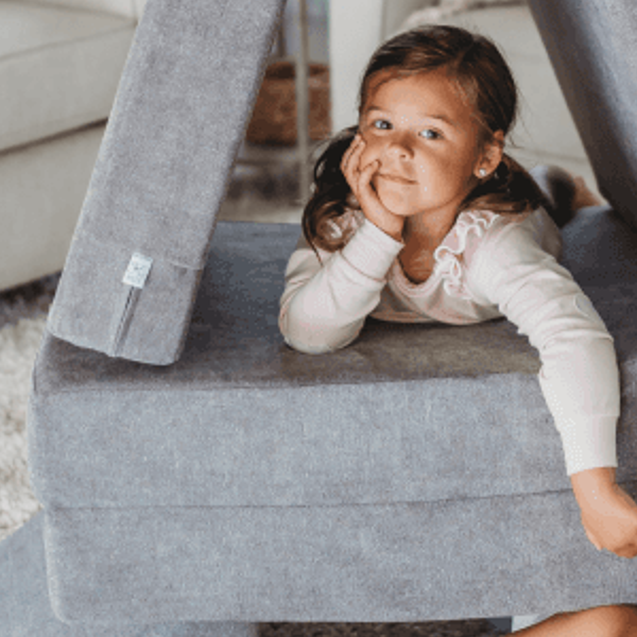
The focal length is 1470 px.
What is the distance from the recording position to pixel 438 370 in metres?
1.25

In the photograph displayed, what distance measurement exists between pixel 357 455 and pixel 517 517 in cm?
15

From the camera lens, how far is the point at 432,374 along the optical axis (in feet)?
4.07

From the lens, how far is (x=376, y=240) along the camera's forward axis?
1279 mm

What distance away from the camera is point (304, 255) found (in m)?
1.42

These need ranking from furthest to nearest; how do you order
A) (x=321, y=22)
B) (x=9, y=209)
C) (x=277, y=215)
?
(x=321, y=22) → (x=277, y=215) → (x=9, y=209)

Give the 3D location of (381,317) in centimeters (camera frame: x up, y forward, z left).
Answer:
(0, 139, -6)

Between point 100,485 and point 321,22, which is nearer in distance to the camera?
point 100,485

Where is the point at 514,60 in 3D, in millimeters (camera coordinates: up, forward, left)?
(433, 2452, -329)

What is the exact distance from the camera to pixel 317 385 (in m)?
1.24

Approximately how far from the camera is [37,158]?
8.32 ft

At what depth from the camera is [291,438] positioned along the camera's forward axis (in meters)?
1.24

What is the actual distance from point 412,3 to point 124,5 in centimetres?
52

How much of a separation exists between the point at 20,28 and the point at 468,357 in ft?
5.00

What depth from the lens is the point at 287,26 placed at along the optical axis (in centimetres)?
343

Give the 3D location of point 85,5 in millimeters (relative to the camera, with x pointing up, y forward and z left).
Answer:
(572, 2728, 423)

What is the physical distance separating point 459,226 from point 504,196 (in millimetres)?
83

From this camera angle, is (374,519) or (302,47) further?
(302,47)

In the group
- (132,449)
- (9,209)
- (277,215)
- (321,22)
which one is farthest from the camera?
(321,22)

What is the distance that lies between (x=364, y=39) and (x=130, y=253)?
154cm

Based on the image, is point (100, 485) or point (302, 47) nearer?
point (100, 485)

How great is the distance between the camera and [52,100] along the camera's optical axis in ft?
8.17

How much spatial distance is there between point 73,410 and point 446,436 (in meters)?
0.31
